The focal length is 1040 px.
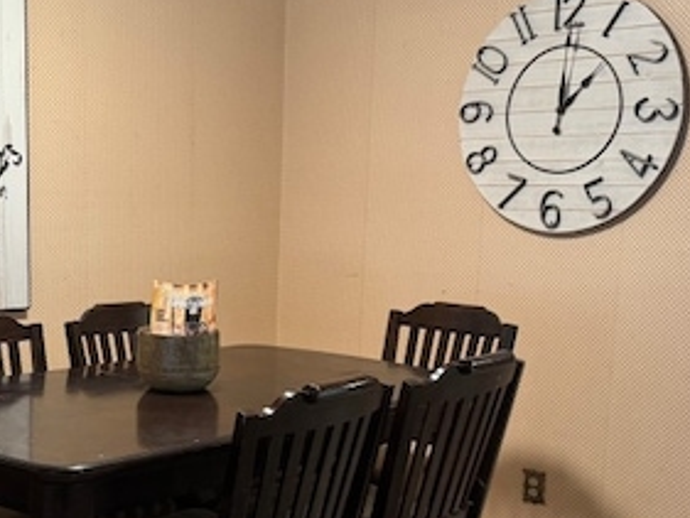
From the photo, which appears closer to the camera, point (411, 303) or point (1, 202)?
point (1, 202)

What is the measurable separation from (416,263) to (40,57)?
155 centimetres

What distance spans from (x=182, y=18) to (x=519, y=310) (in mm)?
1632

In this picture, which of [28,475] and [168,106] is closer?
[28,475]

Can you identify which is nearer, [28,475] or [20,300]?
[28,475]

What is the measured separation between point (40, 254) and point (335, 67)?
56.7 inches

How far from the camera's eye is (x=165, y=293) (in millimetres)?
2446

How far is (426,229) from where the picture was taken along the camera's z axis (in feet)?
13.1

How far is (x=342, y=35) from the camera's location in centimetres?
421

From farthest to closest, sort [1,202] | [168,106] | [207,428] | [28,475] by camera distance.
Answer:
1. [168,106]
2. [1,202]
3. [207,428]
4. [28,475]

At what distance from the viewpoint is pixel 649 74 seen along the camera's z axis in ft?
11.3

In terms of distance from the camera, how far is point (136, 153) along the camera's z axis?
382 cm

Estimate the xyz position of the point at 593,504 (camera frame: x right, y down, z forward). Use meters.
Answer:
(0.82, 0.82, 3.59)

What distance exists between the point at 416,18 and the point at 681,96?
1.04m

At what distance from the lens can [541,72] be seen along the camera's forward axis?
12.0 feet

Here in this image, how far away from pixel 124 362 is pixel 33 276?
0.68 meters

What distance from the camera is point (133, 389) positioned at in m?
2.48

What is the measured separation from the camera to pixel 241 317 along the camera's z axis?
430 centimetres

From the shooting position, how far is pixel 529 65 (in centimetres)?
370

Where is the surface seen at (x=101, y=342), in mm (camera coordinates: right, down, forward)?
(-713, 243, 3002)

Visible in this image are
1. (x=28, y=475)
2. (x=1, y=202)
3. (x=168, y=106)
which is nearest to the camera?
(x=28, y=475)

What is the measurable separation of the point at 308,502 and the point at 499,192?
203 centimetres

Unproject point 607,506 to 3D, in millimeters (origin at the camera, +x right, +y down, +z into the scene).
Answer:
(855, 822, 3556)
